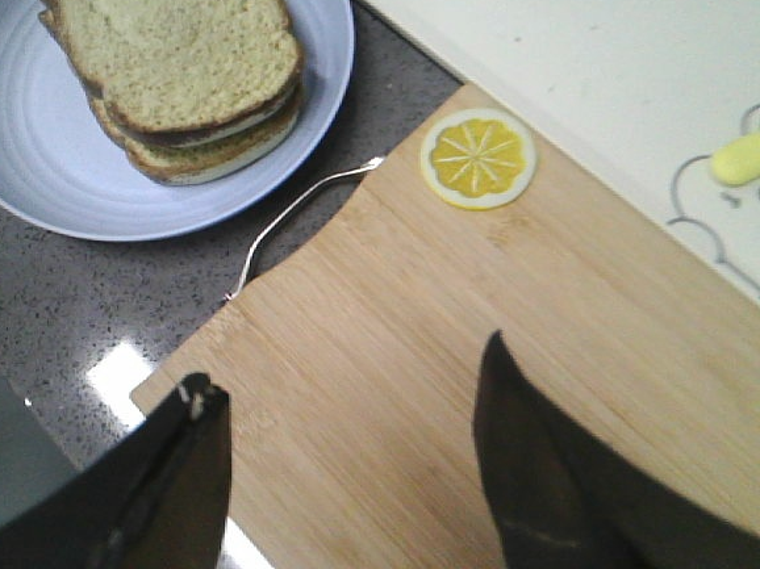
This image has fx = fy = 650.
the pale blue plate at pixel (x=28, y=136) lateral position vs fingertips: 17.9 cm left
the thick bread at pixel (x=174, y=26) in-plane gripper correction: 8.6 cm left, 5.6 cm up
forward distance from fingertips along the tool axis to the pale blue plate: 26.7 cm
